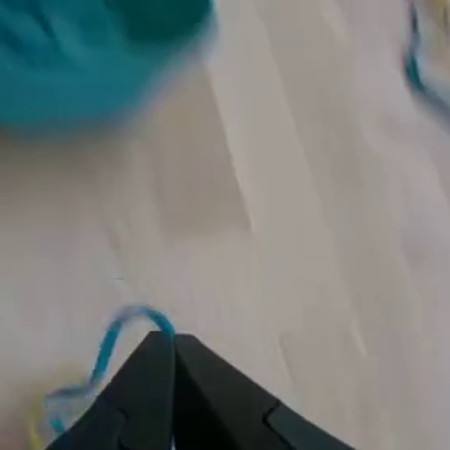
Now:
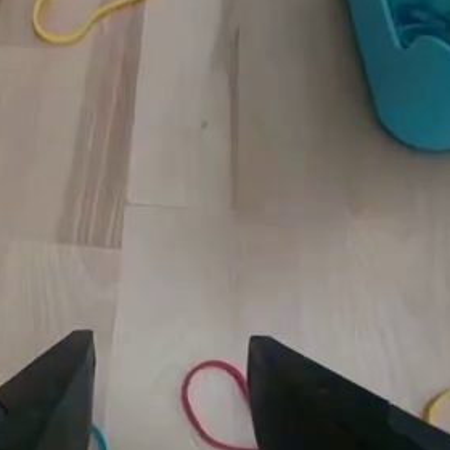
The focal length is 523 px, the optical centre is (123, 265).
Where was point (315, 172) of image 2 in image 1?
out of view
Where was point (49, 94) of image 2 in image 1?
out of view
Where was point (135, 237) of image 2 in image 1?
out of view
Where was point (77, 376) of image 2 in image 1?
on the gripper
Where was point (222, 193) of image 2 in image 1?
out of view
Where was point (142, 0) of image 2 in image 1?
out of view
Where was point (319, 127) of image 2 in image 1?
out of view
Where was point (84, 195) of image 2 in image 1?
out of view
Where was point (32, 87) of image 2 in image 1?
out of view
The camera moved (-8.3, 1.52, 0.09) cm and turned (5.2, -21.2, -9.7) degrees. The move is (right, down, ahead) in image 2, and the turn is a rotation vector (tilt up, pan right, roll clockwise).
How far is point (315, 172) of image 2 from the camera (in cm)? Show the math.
Match in image 1: out of view, so can't triangulate
Estimated depth ≈ 22.9 cm
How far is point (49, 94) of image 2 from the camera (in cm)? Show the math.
Match in image 1: out of view, so can't triangulate
Estimated depth ≈ 24.1 cm
